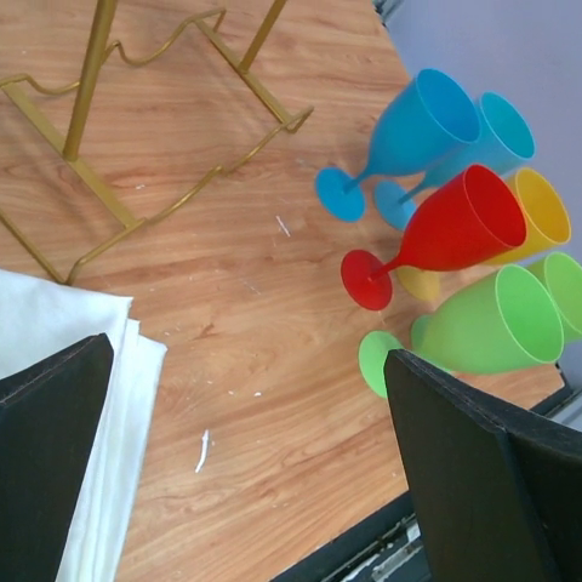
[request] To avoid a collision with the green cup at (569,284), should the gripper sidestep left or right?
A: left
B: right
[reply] A
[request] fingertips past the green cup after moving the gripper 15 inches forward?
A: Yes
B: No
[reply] A
